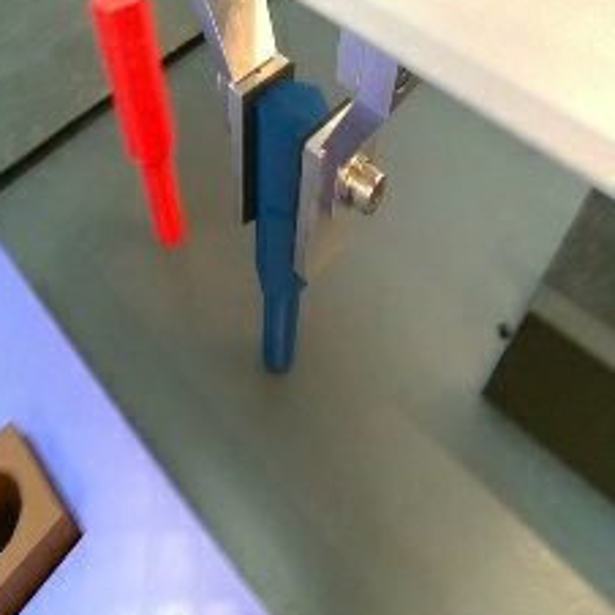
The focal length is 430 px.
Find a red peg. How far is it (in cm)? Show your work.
Position in the image: (142, 112)
Endpoints: (118, 116), (169, 106)
Size in pixels = sqrt((169 - 118)^2 + (116 - 106)^2) = 52 px
True size: about 2.3 cm
Depth = focal length * true size / size in pixels = 430 * 2.3 / 52 = 19.0 cm
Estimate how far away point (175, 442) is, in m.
0.186
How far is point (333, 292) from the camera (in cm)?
21.9
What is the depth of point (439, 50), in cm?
6.5
